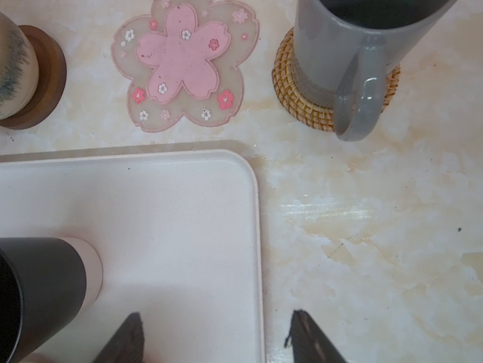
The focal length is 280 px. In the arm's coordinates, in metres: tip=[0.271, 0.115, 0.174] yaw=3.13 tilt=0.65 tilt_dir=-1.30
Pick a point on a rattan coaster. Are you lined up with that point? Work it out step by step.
Rattan coaster: pixel (293, 100)
Where the gripper would land if lowered straight down: (249, 257)
Error right in the image ≈ 0.042 m
Error up in the image ≈ 0.131 m
Image right, in the arm's axes = (cos(yaw), sin(yaw)) = (cos(3.13), sin(3.13)) = (-1.000, 0.012)
Image up, in the arm's axes = (-sin(yaw), cos(yaw)) = (-0.012, -1.000)
Move = error right × image right + error up × image up = 0.042 × (-1.000, 0.012) + 0.131 × (-0.012, -1.000) = (-0.044, -0.130) m
Goal = tip + move = (0.271, 0.115) + (-0.044, -0.130) = (0.227, -0.015) m
Length of the move = √((-0.044)² + (-0.130)²) = 0.137 m
Lined up (within 0.02 m)? 0.137 ≥ 0.02, so no
